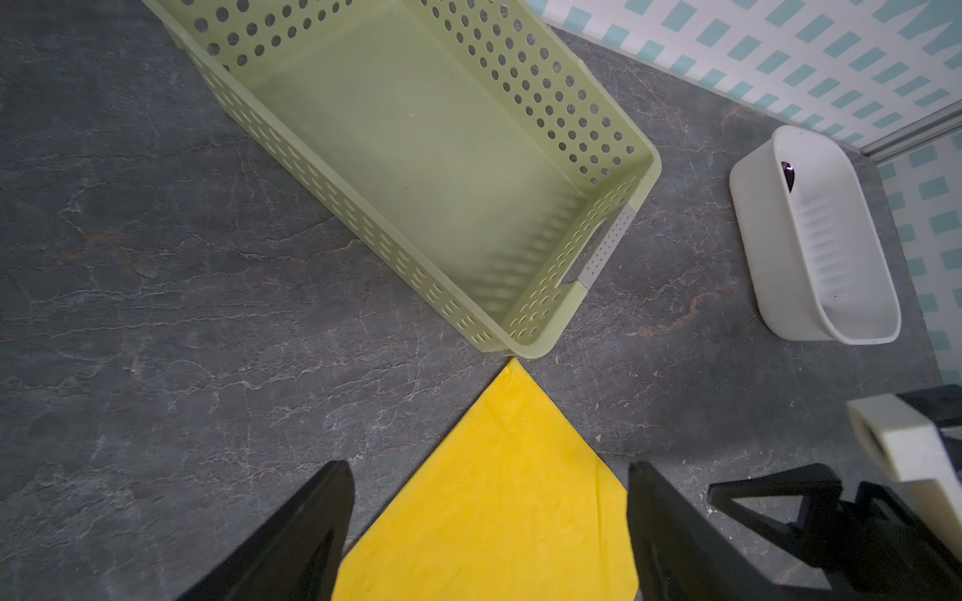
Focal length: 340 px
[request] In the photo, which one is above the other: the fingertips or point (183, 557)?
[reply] the fingertips
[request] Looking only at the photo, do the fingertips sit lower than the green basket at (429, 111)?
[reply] yes
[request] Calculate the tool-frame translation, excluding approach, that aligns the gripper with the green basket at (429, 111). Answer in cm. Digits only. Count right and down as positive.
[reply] (-4.9, -8.7)
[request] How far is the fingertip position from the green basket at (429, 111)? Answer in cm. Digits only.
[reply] 29.9
